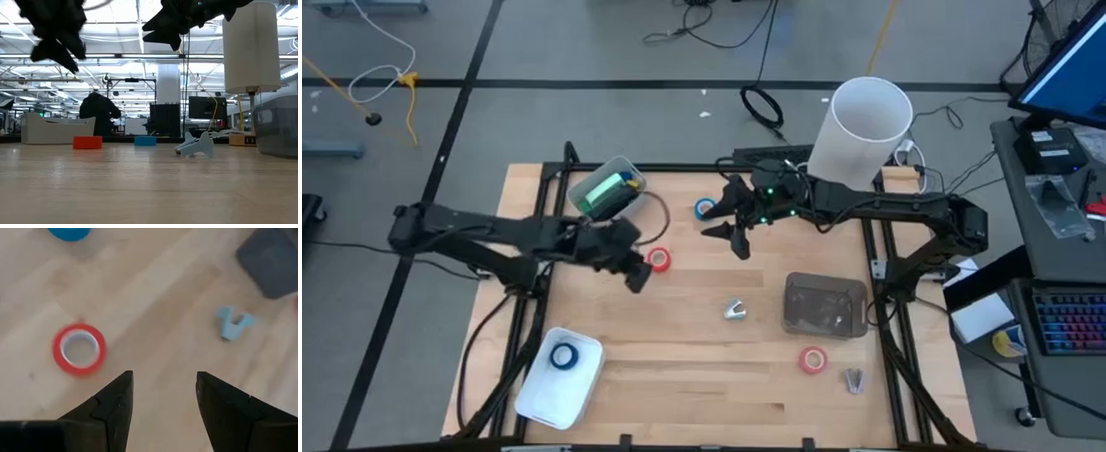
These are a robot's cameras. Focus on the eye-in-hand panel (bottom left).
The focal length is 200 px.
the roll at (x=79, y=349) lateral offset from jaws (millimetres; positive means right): -94
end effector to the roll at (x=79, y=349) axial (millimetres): 139
